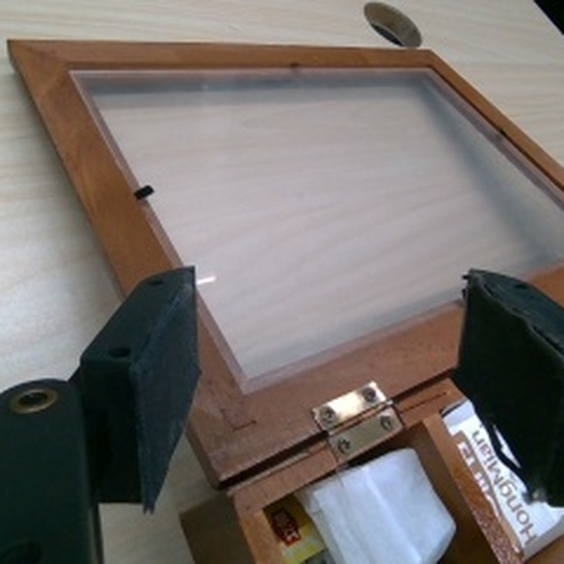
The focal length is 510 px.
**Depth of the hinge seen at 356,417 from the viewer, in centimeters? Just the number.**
14

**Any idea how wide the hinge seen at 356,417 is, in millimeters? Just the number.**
15

